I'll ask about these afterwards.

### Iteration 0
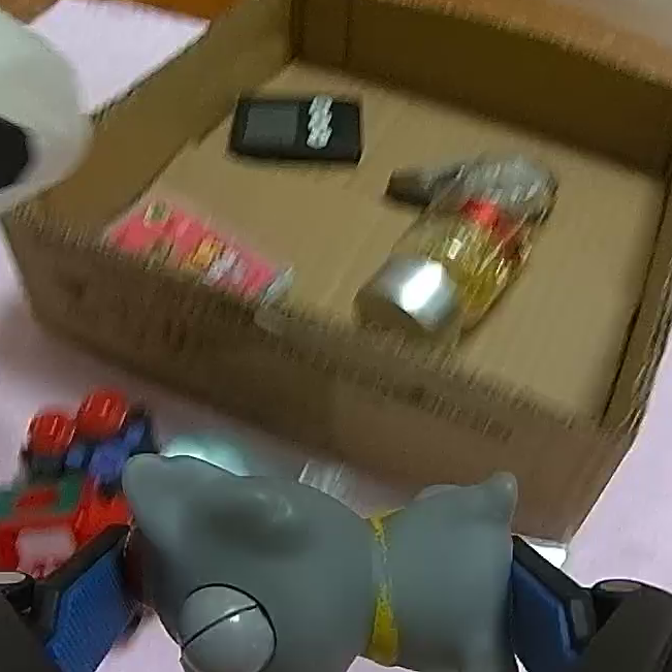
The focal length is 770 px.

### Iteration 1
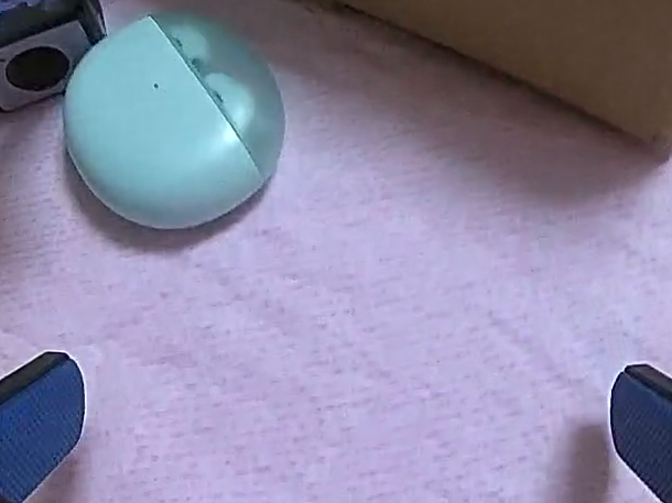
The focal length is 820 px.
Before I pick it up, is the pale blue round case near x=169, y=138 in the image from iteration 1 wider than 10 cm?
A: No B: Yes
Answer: A
